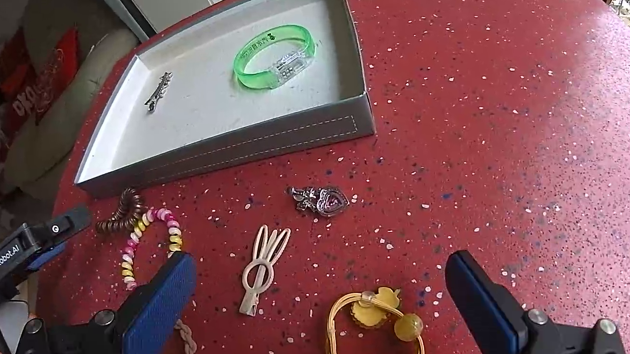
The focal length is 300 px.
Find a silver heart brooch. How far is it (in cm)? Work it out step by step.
Pixel: (321, 200)
Edge pixels: (295, 202), (349, 201)
Size in pixels = √((349 - 295)² + (202 - 201)²) = 54 px
Real size ≈ 3.3 cm
Distance from the camera = focal length · real size / size in pixels = 300 · 3.3 / 54 = 18.3 cm
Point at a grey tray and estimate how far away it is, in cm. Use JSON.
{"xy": [251, 149], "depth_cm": 19.4}
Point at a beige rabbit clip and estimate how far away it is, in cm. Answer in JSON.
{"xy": [263, 270], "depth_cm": 16.1}
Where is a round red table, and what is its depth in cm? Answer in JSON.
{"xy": [520, 130], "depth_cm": 15.5}
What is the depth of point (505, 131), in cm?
15.9
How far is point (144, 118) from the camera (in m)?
0.293
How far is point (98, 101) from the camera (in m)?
0.402
